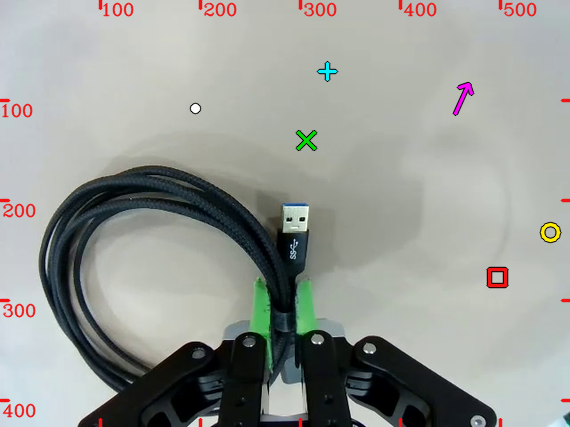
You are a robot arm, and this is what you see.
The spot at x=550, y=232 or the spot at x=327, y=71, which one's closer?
the spot at x=327, y=71

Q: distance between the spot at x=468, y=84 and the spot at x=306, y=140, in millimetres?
around 91 millimetres

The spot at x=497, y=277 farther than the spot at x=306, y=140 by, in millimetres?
around 25 millimetres

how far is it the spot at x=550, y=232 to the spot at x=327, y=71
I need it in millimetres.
around 178 millimetres

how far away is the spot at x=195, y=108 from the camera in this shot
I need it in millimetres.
around 140 millimetres

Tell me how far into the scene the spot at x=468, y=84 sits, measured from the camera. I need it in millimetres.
around 138 millimetres

